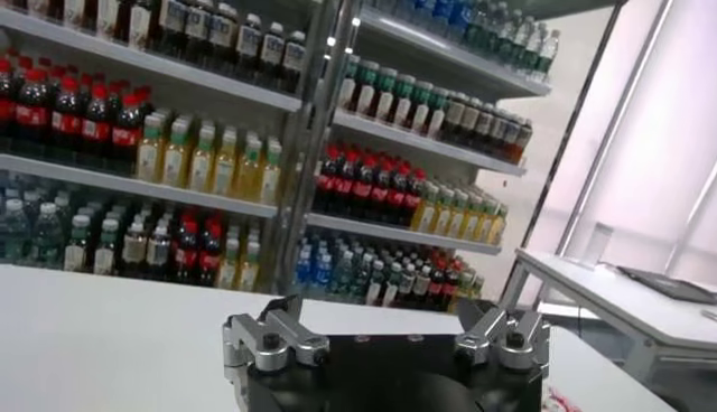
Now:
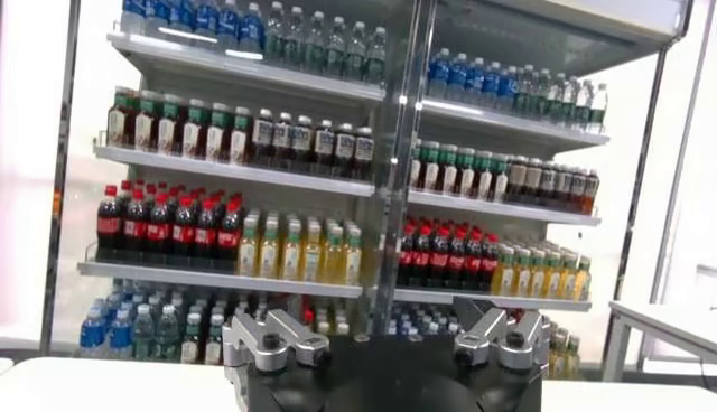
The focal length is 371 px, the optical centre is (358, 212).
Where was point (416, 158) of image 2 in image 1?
[350, 77]
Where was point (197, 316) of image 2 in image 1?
[86, 218]
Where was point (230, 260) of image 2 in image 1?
[126, 161]
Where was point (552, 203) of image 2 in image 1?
[484, 147]
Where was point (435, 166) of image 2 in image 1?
[370, 89]
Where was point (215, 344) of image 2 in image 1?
[107, 250]
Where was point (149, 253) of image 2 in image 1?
[21, 141]
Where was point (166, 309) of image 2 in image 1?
[45, 207]
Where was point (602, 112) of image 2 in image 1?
[549, 61]
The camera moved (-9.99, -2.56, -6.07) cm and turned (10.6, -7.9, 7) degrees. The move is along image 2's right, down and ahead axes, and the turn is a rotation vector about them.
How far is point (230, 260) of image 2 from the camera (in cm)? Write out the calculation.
Same point in image 1: (126, 161)
Lens distortion: small
With the camera's turn undone = (126, 161) rotated by (-10.6, 7.9, -7) degrees = (192, 255)
Shift in x = 192 − 230 = -38 px
Pixels from centre = 192 − 358 = -166 px
Depth = (focal length × move right − pixels from centre × move ahead) / shift = (371 × (-9.99) − (-166) × (-6.07)) / (-38) = (-3706.29 − 1007.62) / (-38) = -4713.91 / (-38) = 124.1 cm
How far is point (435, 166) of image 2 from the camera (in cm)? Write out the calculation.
Same point in image 1: (370, 89)
Lens distortion: small
With the camera's turn undone = (370, 89) rotated by (-10.6, 7.9, -7) degrees = (410, 157)
Shift in x = 410 − 435 = -25 px
Pixels from centre = 410 − 358 = 52 px
Depth = (focal length × move right − pixels from centre × move ahead) / shift = (371 × (-9.99) − 52 × (-6.07)) / (-25) = (-3706.29 − (-315.64)) / (-25) = -3390.65 / (-25) = 135.6 cm
